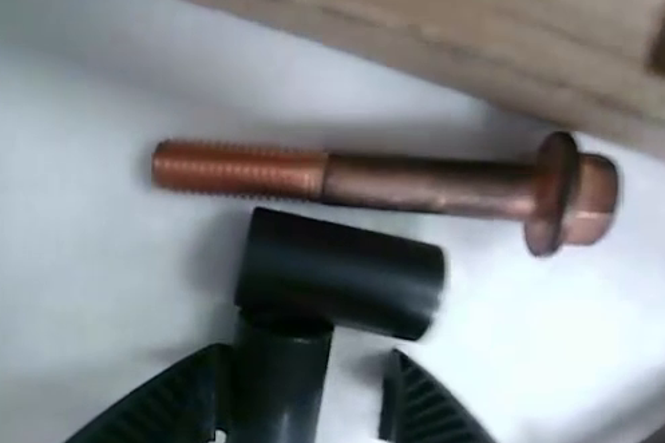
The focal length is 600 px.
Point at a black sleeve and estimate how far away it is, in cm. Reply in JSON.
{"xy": [276, 422], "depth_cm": 12.8}
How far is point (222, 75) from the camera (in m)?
0.11
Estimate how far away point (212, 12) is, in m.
0.11
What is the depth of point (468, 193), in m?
0.11
